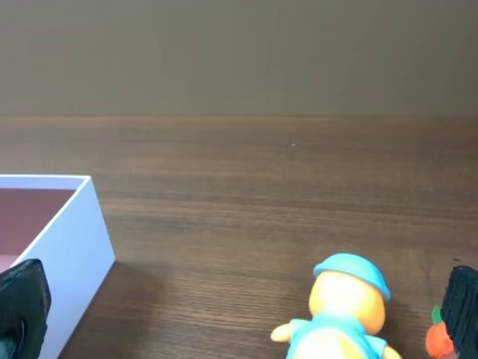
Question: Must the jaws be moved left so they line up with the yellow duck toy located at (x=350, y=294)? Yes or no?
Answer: No

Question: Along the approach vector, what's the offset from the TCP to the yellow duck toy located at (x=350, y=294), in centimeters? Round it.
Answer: Approximately 13 centimeters

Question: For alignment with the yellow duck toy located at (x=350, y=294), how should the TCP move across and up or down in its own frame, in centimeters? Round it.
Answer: 6 centimeters to the right / 14 centimeters down

